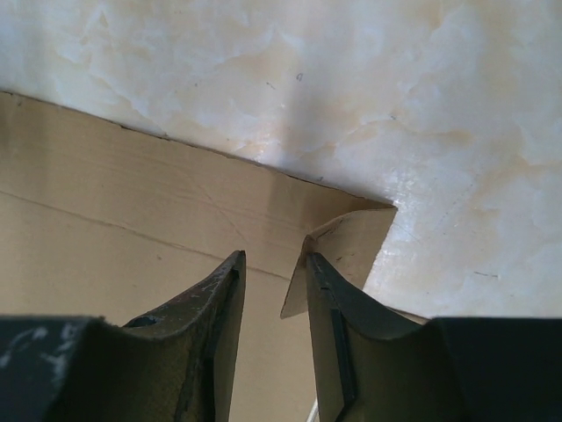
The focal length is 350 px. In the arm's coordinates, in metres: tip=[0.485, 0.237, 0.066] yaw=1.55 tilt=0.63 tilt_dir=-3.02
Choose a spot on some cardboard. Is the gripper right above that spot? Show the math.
Cardboard: at (119, 215)
Spot straight below the gripper: (281, 231)
Error right in the picture ≈ -0.094 m
Error up in the picture ≈ 0.005 m
Picture right, in the arm's axes = (cos(yaw), sin(yaw)) = (cos(1.55), sin(1.55)) = (0.021, 1.000)
Picture up, in the arm's axes = (-sin(yaw), cos(yaw)) = (-1.000, 0.021)
Move = error right × picture right + error up × picture up = -0.094 × (0.021, 1.000) + 0.005 × (-1.000, 0.021) = (-0.007, -0.094) m
Target = tip + move = (0.485, 0.237) + (-0.007, -0.094) = (0.478, 0.143) m
Length of the move = √((-0.007)² + (-0.094)²) = 0.094 m
Lined up (within 0.02 m)? 0.094 ≥ 0.02, so no
